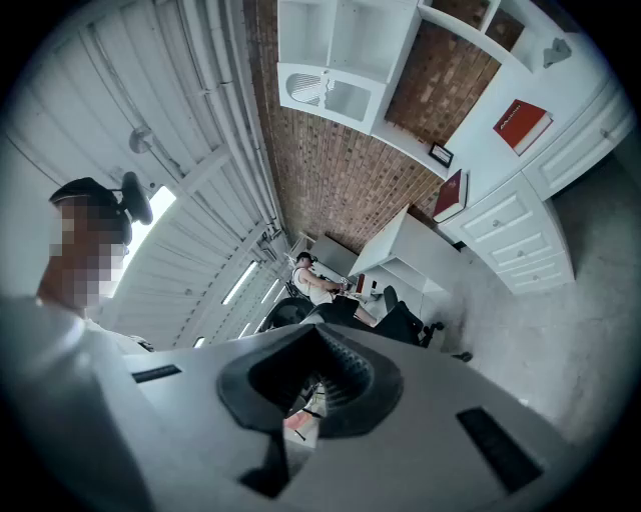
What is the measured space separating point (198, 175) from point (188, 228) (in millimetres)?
857

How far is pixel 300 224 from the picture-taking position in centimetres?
315.4

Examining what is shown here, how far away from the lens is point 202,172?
1.32 meters

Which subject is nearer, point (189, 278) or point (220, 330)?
point (189, 278)

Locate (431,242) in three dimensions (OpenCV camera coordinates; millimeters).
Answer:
(997, -102, 1198)

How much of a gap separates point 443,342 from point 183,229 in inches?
122.99

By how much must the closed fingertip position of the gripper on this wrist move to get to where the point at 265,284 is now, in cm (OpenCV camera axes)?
(-170.8, 90.7, 441.5)

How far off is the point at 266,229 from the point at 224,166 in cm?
168.8

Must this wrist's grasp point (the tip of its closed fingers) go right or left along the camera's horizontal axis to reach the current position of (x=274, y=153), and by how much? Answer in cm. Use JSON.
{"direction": "left", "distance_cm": 59.4}

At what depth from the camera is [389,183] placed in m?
1.26

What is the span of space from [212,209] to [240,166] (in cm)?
88.0

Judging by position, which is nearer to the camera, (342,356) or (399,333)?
(342,356)

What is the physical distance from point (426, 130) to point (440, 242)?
3.159 feet

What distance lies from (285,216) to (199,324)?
313.6cm

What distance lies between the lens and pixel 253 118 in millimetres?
1237

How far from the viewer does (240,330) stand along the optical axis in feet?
13.33

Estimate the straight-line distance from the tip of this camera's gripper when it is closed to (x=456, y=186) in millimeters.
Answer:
736

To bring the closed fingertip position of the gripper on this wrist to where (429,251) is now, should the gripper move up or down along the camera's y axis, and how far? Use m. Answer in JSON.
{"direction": "up", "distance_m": 0.073}

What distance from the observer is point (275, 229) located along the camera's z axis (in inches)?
135.25

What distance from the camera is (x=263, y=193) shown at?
7.433ft

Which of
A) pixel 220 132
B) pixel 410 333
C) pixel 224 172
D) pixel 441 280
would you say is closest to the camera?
pixel 410 333

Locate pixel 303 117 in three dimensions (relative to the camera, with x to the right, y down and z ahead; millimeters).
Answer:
(-155, -1243, 1101)

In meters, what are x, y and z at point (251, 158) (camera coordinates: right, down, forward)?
(-0.859, -1.188, 1.610)

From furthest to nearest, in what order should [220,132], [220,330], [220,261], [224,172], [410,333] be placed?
1. [220,330]
2. [220,261]
3. [224,172]
4. [220,132]
5. [410,333]

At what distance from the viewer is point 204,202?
1.78m

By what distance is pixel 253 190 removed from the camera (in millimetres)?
2014

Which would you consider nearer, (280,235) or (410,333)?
(410,333)
